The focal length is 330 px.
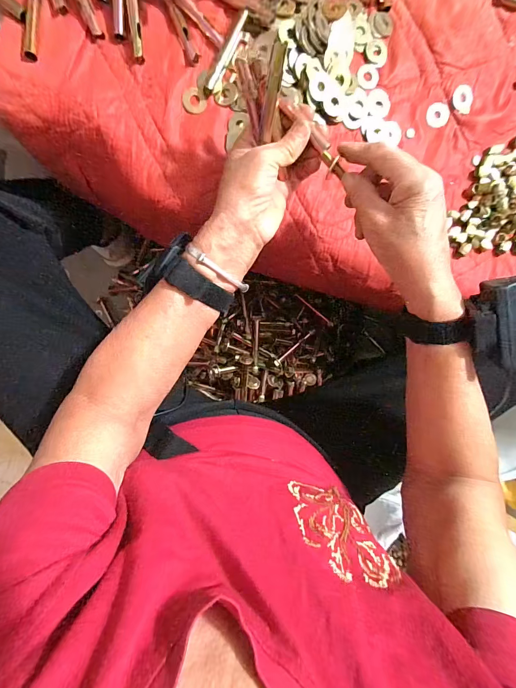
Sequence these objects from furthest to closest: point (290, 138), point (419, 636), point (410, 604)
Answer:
1. point (290, 138)
2. point (410, 604)
3. point (419, 636)

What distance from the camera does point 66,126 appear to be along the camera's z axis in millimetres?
334

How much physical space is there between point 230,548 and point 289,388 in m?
0.458

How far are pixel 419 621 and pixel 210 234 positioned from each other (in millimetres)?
311

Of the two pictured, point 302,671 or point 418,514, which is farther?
point 418,514

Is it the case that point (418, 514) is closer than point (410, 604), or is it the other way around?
point (410, 604)

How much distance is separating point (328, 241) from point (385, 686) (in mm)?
357

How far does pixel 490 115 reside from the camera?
0.374 metres

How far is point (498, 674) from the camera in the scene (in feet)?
0.582

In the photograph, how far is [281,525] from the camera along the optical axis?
0.247 metres

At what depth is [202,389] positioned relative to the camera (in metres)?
0.647

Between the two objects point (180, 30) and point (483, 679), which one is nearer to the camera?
point (483, 679)

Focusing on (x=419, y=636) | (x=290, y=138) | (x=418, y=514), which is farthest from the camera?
(x=418, y=514)

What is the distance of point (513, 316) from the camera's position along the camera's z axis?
24.5 cm

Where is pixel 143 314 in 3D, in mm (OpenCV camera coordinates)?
(-100, -26, 286)

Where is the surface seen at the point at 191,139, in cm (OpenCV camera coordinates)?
(-6.9, -21.4, 34.1)

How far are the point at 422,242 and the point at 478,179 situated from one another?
22.0cm

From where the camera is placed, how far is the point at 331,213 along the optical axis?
0.367 metres

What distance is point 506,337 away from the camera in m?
0.252

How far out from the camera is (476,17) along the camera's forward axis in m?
0.366

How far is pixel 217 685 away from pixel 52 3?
0.546 meters

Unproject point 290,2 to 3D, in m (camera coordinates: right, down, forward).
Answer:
(0.034, -0.353, 0.335)

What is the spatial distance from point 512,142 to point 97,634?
57.5cm
